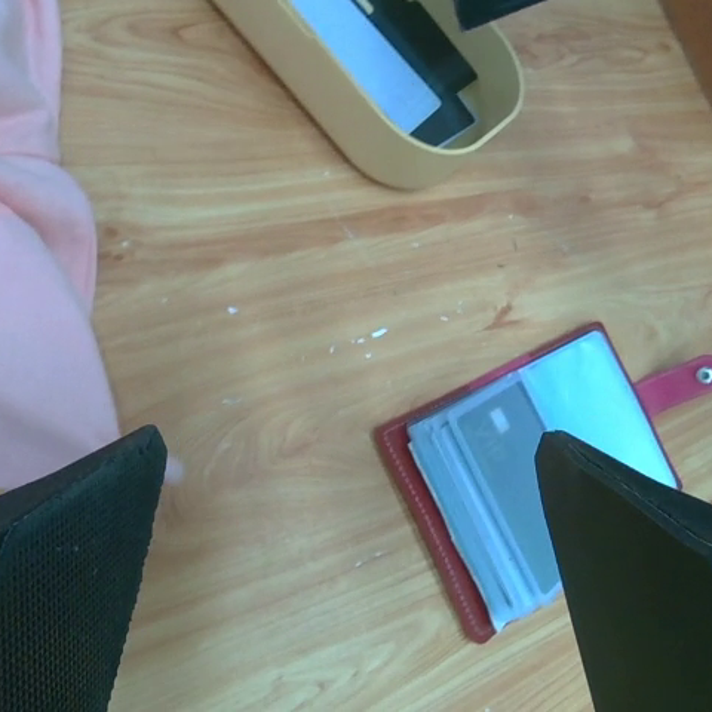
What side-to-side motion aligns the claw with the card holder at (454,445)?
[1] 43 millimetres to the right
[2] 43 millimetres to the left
[1] 43 millimetres to the right
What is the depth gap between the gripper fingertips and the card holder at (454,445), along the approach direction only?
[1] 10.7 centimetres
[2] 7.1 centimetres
[2] 7.1 centimetres
